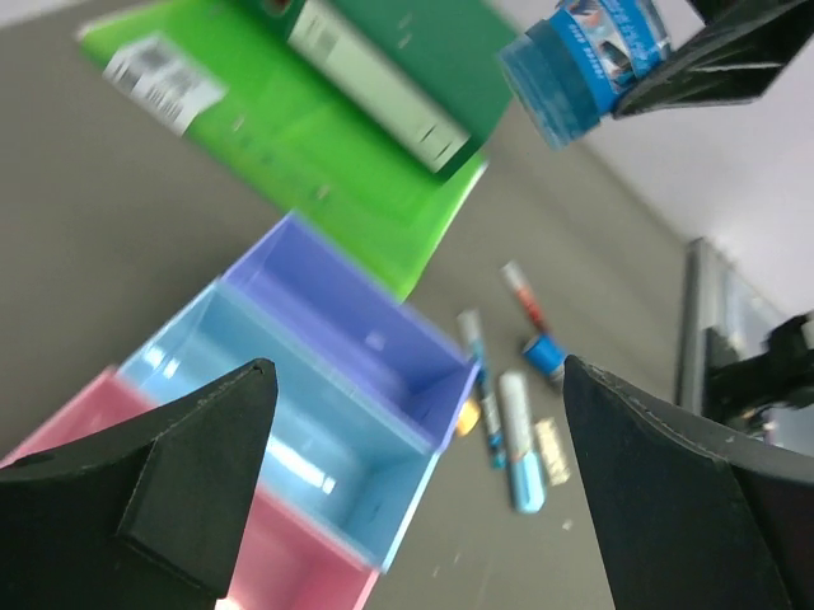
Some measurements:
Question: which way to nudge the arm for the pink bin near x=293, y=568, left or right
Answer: Left, I think.

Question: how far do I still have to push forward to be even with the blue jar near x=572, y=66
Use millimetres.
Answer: Approximately 167 mm.

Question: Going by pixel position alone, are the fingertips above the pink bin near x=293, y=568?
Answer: Yes.

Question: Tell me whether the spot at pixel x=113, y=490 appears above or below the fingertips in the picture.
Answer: The spot at pixel x=113, y=490 appears below the fingertips in the picture.

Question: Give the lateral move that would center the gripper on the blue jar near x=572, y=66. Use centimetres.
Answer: 7.6 cm right.

